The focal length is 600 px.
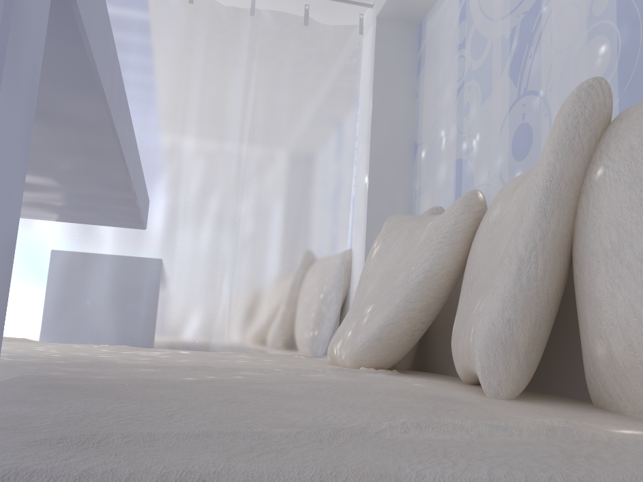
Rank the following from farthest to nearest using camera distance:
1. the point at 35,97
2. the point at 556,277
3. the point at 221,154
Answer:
the point at 221,154
the point at 556,277
the point at 35,97

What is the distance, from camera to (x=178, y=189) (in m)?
2.44

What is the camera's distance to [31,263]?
2272mm

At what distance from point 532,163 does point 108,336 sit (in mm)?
1618

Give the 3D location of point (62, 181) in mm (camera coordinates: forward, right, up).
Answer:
(894, -382, 89)

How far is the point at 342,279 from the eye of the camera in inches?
98.9

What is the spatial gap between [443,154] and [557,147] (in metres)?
1.37

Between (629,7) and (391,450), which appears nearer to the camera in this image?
(391,450)

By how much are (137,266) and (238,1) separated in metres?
1.34

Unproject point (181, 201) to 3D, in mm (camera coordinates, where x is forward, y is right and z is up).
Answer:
(2429, -561, 159)

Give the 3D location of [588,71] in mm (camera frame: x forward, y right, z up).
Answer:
(1480, 657, 415)

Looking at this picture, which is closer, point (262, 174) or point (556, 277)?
point (556, 277)

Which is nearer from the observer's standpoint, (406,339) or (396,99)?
(406,339)

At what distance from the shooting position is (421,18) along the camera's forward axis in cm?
265

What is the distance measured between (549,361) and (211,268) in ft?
4.89

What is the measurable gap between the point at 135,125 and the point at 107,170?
1.70 meters

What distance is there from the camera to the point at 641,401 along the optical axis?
742 mm

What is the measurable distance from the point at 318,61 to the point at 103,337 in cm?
145

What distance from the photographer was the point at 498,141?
1893 mm

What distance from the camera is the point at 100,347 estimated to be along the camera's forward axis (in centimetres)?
193

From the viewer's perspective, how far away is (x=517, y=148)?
178 centimetres

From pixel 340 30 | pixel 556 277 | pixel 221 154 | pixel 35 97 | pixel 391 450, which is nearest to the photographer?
pixel 35 97

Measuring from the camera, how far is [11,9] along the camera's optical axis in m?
0.27
